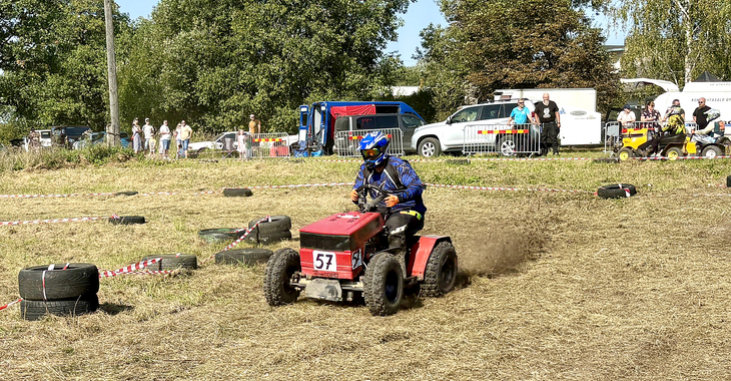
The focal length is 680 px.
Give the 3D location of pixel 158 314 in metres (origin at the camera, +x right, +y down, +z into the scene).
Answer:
(-1.86, 1.11, 6.11)

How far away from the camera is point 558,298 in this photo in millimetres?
6305

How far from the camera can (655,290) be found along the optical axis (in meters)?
6.44

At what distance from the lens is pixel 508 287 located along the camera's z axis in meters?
6.85

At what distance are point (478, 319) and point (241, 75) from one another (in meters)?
34.3

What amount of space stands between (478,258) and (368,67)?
33269 millimetres

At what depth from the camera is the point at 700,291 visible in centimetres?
631

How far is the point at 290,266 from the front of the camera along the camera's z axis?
6188mm

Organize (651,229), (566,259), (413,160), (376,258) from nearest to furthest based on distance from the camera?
1. (376,258)
2. (566,259)
3. (651,229)
4. (413,160)

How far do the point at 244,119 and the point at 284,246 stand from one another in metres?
31.5

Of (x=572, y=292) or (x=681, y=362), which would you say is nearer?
(x=681, y=362)

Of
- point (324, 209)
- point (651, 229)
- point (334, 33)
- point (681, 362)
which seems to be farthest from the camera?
point (334, 33)

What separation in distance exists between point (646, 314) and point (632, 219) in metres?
5.37

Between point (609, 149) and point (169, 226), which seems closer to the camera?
point (169, 226)

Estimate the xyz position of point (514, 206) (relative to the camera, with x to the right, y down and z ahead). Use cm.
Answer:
(276, 29, 1259)

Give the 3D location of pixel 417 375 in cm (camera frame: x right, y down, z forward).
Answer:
(34, 121, 443)

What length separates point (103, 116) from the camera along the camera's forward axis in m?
52.4

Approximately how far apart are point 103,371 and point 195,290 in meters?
2.33

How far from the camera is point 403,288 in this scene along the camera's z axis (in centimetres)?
606

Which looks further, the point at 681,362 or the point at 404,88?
the point at 404,88

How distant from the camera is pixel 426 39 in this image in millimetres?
54875

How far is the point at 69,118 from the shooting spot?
167ft

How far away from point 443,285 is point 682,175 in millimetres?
10599
